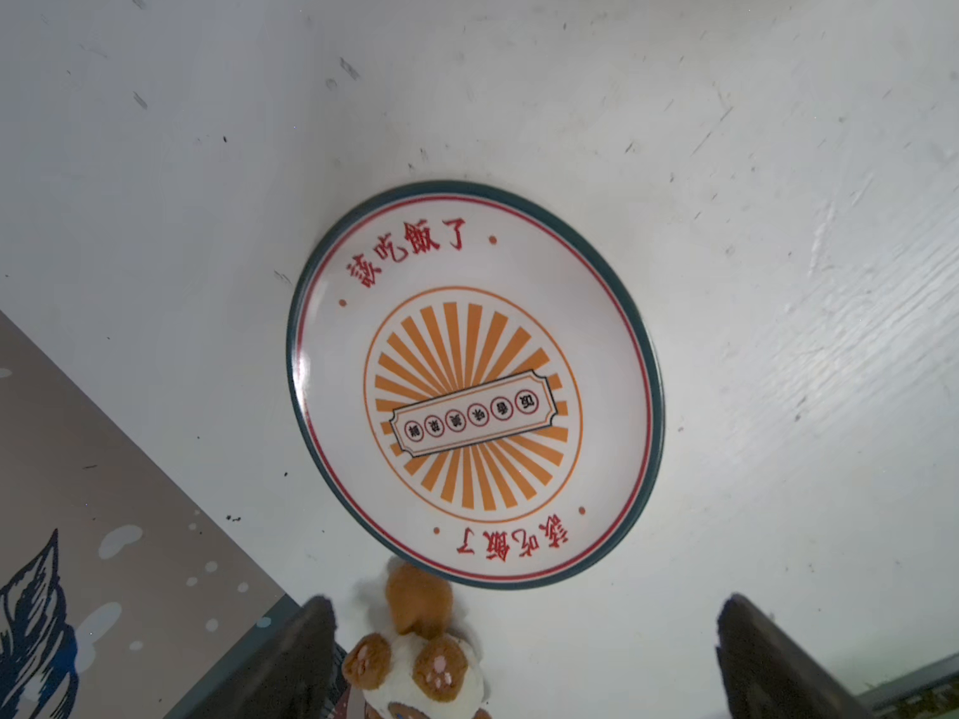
Operator: Which vertical adjustment, up or down in the camera picture, aims the jaws straight at the small plush toy located at (420, 664)?
Options: up | down
Robot: down
Operator: How big is the sideways gap from the hand to the small plush toy located at (420, 664), and which way?
Options: right: 2.1 inches | left: 2.1 inches
Robot: left: 2.1 inches
Operator: Along the tool's pointing axis, how far past the tip is the small plush toy located at (420, 664)?
Options: 5.1 inches | 3.0 inches | 8.8 inches
Robot: 3.0 inches
